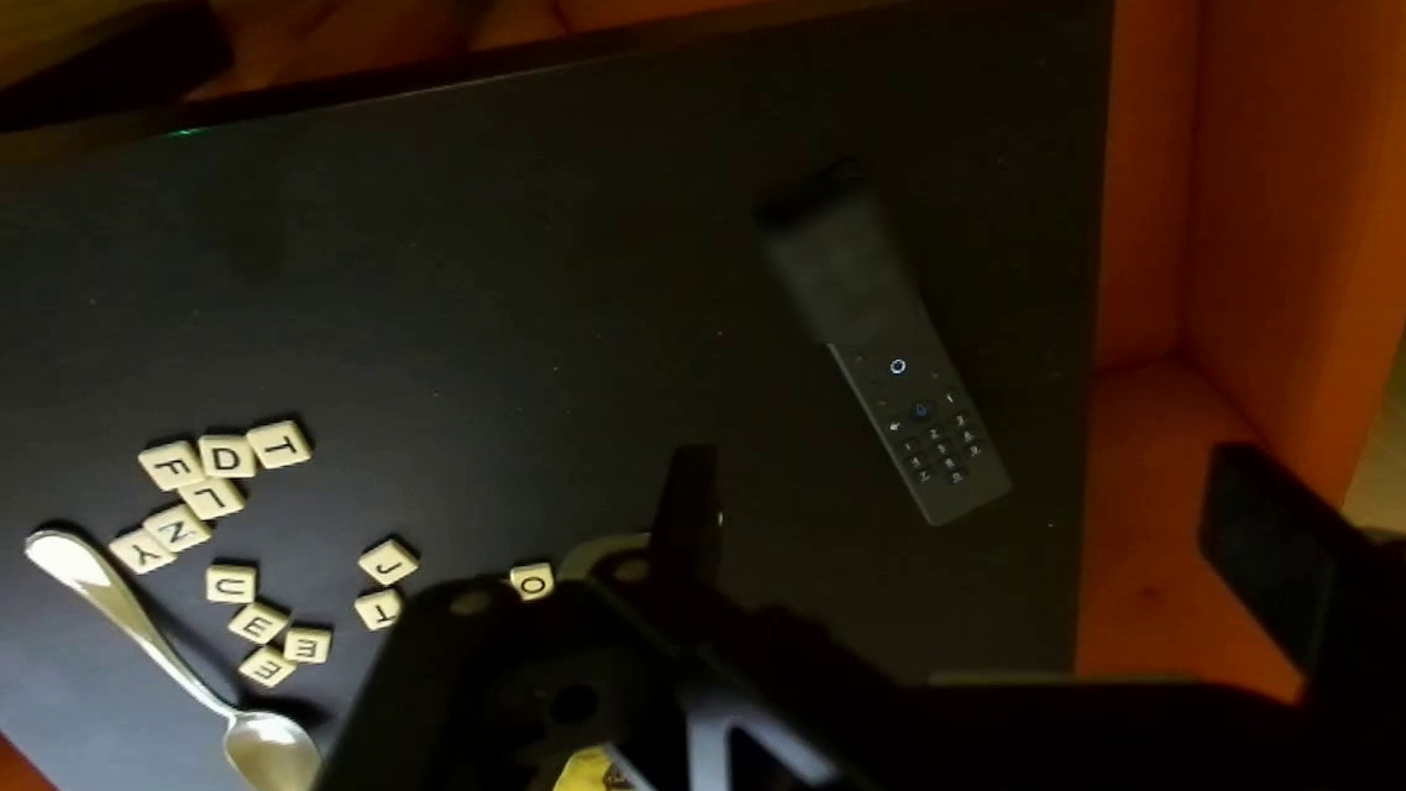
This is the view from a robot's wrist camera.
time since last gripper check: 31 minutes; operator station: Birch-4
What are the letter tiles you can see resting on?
The letter tiles are resting on a dark, flat surface.
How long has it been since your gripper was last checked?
It has been 31 minutes since my gripper was last checked.
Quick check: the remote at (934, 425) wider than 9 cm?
nope
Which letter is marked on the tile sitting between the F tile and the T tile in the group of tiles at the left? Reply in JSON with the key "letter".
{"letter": "D"}
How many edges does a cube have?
Twelve edges
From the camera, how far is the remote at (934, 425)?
approx. 41.0 cm
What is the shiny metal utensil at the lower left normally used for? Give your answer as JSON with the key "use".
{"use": "eating, stirring or scooping food"}
